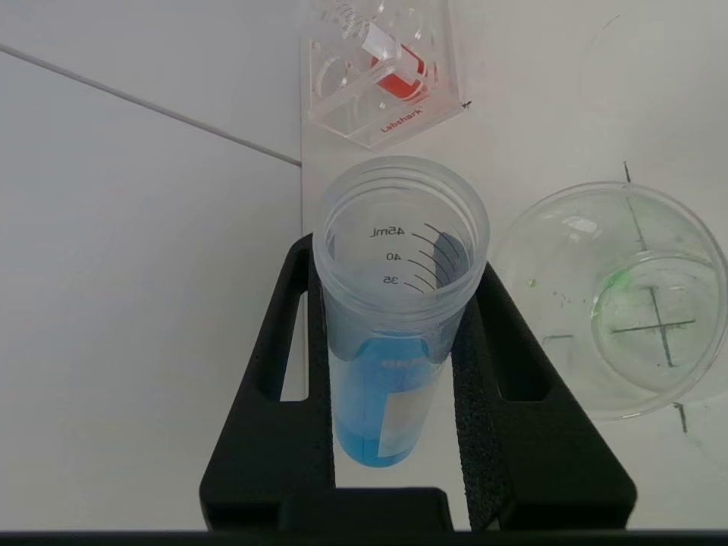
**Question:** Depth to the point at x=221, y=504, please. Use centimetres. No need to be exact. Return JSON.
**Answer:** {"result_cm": 6}

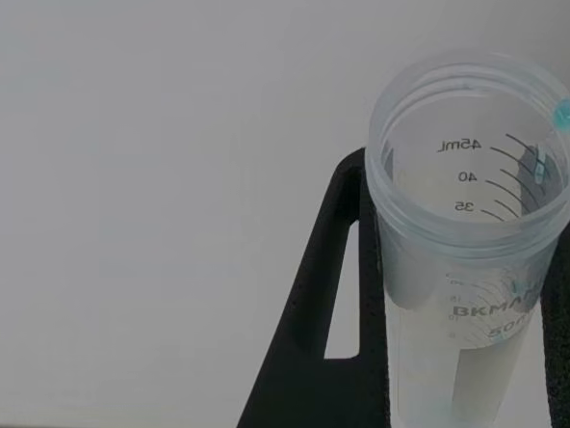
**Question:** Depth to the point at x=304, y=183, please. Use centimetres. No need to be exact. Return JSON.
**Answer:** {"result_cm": 29}

